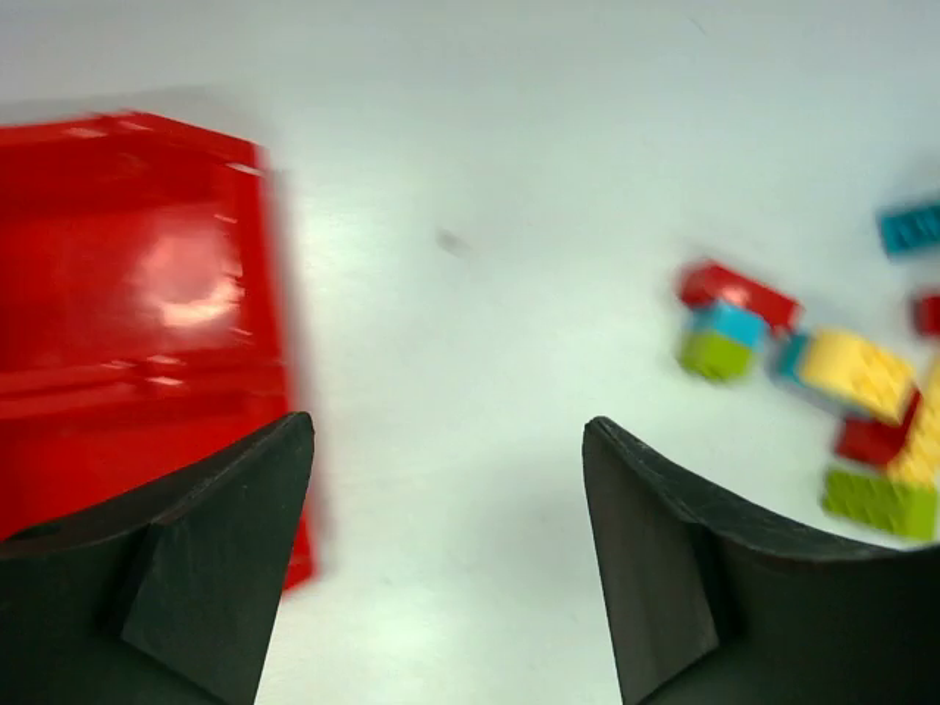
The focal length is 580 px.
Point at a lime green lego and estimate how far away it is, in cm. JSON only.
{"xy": [896, 507], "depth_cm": 31.7}
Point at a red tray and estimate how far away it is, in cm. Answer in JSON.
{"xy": [96, 388], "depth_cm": 25.3}
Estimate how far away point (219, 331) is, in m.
0.33
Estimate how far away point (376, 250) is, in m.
0.34
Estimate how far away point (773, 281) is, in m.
0.37
